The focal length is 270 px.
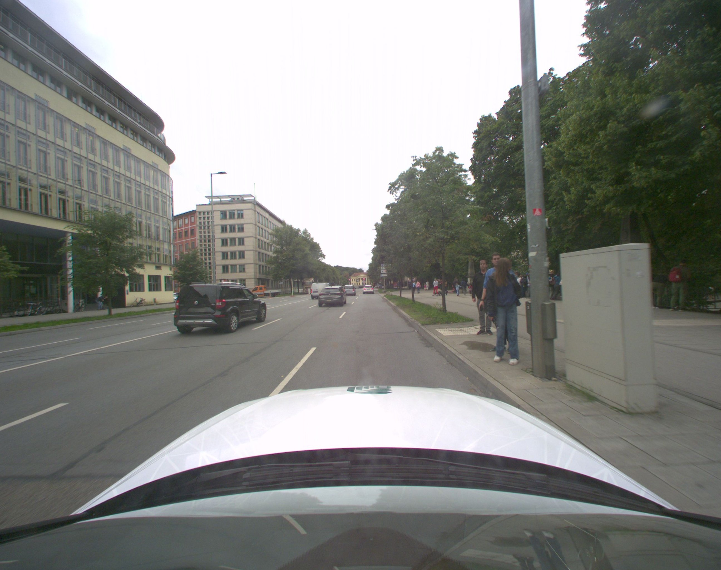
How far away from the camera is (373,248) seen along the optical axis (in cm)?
6898

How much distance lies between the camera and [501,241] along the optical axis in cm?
2844

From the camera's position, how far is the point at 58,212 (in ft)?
72.9

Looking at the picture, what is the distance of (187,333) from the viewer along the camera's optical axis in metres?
8.91

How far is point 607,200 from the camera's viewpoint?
32.7 feet

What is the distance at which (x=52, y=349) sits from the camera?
7057 millimetres

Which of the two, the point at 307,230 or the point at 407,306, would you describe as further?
the point at 307,230

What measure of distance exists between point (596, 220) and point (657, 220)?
166 inches

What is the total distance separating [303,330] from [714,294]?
1383 cm

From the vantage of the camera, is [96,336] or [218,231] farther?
[218,231]

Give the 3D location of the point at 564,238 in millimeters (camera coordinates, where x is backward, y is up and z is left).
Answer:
(-15596, 2537, -11498)

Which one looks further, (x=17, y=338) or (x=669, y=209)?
(x=669, y=209)

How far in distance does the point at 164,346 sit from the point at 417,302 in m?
12.3

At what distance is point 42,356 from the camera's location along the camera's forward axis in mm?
6443

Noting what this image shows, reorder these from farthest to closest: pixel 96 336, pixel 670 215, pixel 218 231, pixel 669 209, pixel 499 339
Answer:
pixel 218 231
pixel 669 209
pixel 670 215
pixel 96 336
pixel 499 339

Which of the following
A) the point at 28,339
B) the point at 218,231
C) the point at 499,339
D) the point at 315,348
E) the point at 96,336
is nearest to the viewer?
the point at 499,339

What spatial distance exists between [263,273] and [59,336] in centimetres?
5690

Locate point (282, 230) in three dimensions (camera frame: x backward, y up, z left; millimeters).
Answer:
(-61674, 12042, 19026)

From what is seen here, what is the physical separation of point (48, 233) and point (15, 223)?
3999 mm

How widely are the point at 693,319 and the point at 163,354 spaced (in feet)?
45.6

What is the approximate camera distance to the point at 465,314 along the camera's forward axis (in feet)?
32.8

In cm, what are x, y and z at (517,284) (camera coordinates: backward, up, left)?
(-448, -2, -253)

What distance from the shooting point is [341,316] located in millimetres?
12709
